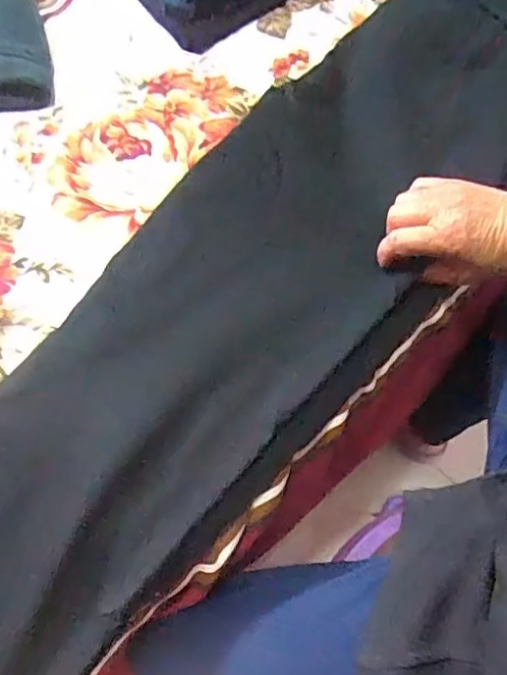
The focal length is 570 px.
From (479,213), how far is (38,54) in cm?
45.3

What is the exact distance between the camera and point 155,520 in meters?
0.416

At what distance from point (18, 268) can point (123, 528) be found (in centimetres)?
24.8

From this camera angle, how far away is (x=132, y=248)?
504mm

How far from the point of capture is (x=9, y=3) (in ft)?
1.978

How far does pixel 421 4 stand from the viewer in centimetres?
61.8

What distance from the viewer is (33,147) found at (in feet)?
1.872

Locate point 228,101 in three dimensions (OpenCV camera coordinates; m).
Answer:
(-0.031, -0.229, 0.610)

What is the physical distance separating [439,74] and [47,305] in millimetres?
433

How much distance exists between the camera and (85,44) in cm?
63.1

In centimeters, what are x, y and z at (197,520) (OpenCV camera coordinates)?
(-4.5, 14.2, 41.5)

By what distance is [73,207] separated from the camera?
0.537 m

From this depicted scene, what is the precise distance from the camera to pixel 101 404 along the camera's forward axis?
0.453 m

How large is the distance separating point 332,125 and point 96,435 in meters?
0.356

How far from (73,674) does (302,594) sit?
182 millimetres

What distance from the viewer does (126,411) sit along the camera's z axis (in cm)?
45.5

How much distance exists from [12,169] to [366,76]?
0.349 metres

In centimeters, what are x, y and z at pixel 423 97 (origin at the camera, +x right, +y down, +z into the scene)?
(15.7, -22.0, 59.9)
